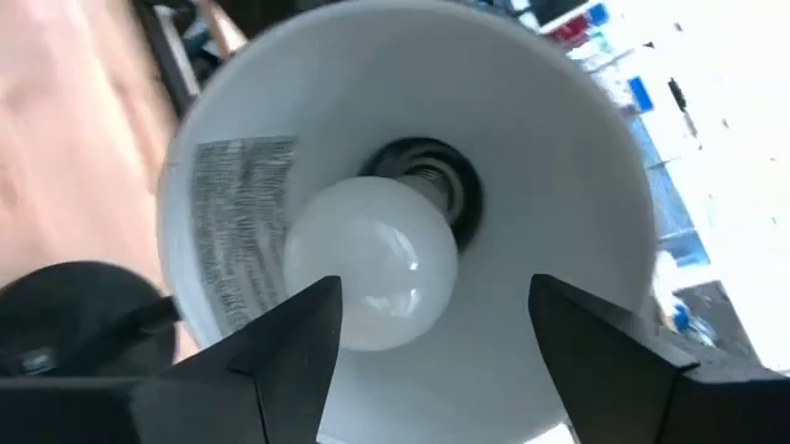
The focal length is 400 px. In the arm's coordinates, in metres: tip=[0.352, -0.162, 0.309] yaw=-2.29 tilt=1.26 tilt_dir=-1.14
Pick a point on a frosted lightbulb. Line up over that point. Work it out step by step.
Frosted lightbulb: at (368, 233)
Going straight down, the gripper lands at: (34, 440)
Error right in the picture ≈ -0.009 m, after correcting for the viewing angle (in raw pixels, the point is right of the landing spot)
Error up in the picture ≈ 0.024 m
Picture right, in the arm's axes = (cos(yaw), sin(yaw)) = (cos(-2.29), sin(-2.29)) = (-0.659, -0.752)
Picture up, in the arm's axes = (-sin(yaw), cos(yaw)) = (0.752, -0.659)
Move = error right · picture right + error up · picture up = -0.009 · (-0.659, -0.752) + 0.024 · (0.752, -0.659) = (0.024, -0.009) m
Target = tip + move = (0.352, -0.162) + (0.024, -0.009) = (0.376, -0.171) m
Distance to move = √(0.024² + (-0.009)²) = 0.026 m
Lined up already (within 0.02 m)? 0.026 ≥ 0.02, so no
